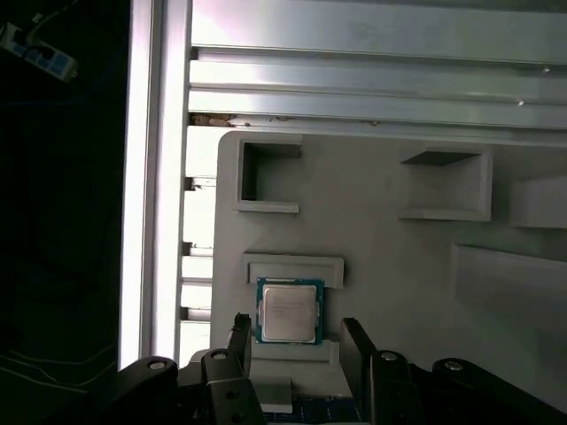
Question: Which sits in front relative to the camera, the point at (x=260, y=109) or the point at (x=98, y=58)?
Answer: The point at (x=260, y=109) is nearer.

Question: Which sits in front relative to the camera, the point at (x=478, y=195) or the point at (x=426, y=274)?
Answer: The point at (x=478, y=195) is nearer.

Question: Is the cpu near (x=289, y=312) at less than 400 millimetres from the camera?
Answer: Yes.

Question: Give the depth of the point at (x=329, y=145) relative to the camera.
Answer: Estimated at 207 millimetres.

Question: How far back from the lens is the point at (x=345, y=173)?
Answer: About 207 millimetres from the camera.

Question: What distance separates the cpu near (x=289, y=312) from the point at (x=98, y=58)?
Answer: It comes to 1126 millimetres.

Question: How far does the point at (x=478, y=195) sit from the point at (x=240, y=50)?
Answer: Best guess: 158 millimetres.

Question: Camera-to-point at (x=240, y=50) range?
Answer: About 214 millimetres.

